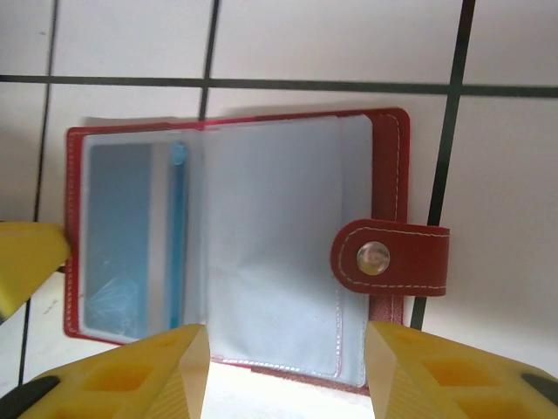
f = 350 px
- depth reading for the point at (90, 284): 0.163 metres.
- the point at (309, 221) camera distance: 0.134 metres.
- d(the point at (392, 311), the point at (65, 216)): 0.157 metres.
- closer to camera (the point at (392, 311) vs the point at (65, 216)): The point at (392, 311).
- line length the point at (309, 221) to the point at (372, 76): 0.059 metres.
